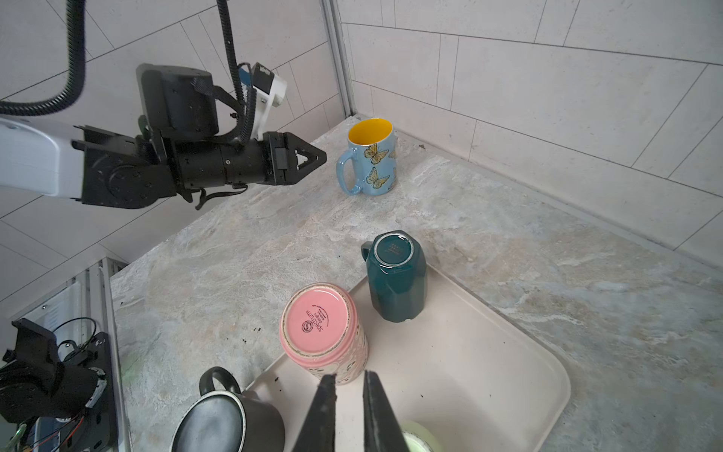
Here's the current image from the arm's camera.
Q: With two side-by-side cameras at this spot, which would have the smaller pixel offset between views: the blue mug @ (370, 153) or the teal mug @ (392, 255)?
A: the blue mug
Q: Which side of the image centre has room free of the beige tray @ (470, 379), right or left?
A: left
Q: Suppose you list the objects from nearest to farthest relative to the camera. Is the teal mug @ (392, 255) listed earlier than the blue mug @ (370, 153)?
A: yes
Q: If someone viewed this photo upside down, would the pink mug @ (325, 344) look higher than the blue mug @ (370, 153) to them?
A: yes
